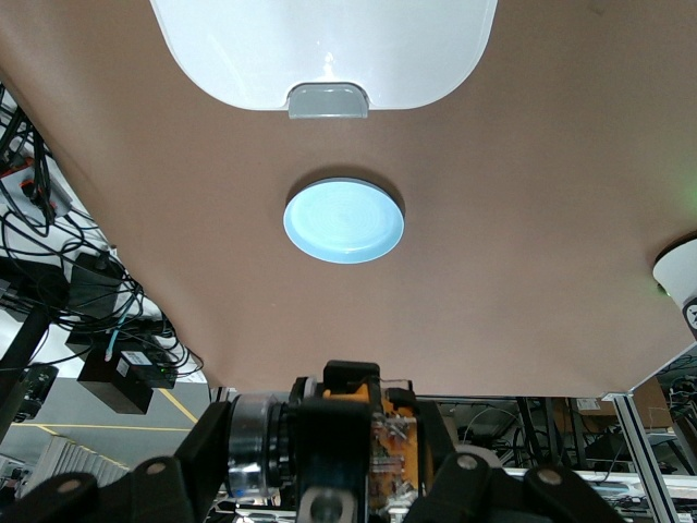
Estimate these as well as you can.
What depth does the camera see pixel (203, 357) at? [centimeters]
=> The depth is 113.2 centimeters.
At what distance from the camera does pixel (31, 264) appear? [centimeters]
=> Looks like 82.6 centimeters.
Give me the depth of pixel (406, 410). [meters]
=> 0.141 meters from the camera.
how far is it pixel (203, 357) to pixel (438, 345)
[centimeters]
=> Estimated: 62.2 centimeters.
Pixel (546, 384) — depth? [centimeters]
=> I'd estimate 118.6 centimeters.
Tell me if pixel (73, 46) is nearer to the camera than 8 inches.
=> No.
